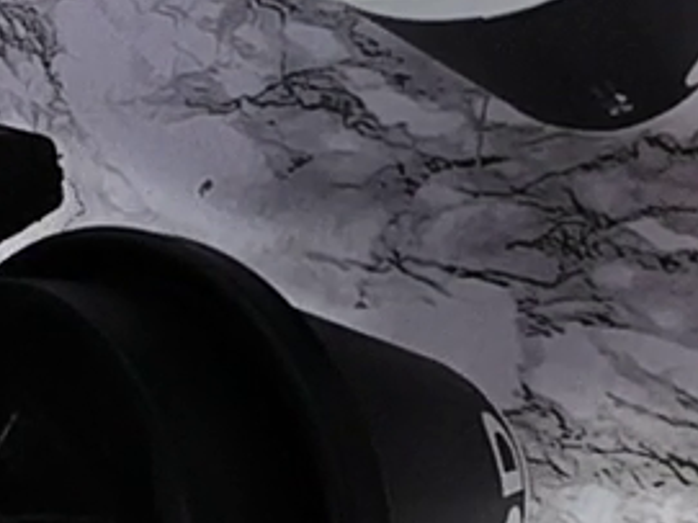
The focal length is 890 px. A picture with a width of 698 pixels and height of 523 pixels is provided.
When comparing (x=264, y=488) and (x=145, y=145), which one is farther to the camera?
(x=145, y=145)

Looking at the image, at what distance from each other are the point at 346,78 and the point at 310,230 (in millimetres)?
42

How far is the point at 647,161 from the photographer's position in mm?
196

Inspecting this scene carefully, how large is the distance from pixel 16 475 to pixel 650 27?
0.380 feet

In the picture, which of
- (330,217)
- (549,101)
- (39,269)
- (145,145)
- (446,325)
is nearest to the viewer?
(39,269)

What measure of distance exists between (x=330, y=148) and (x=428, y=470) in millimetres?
129

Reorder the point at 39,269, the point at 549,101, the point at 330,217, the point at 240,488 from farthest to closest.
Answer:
the point at 330,217, the point at 549,101, the point at 39,269, the point at 240,488

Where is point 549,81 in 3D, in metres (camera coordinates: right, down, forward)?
(0.035, -0.032, 0.151)

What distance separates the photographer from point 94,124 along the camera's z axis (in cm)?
28.4

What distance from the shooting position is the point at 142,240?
11.8 cm

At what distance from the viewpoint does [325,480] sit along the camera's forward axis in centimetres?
10.2

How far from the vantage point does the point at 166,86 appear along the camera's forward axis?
27.1cm

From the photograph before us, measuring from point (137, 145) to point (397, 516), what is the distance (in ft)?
0.622

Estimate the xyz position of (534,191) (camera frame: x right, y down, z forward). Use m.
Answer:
(0.044, -0.016, 0.208)

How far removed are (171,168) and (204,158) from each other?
0.042ft

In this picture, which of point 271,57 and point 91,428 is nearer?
point 91,428

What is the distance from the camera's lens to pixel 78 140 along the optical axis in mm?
287

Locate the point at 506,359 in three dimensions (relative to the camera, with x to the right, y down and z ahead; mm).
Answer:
(37, 23, 206)

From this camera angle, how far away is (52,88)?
0.979 feet

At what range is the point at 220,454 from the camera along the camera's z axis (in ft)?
0.321

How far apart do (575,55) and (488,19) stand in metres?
0.025

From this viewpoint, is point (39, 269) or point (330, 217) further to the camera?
point (330, 217)

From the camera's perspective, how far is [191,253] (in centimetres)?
11.4
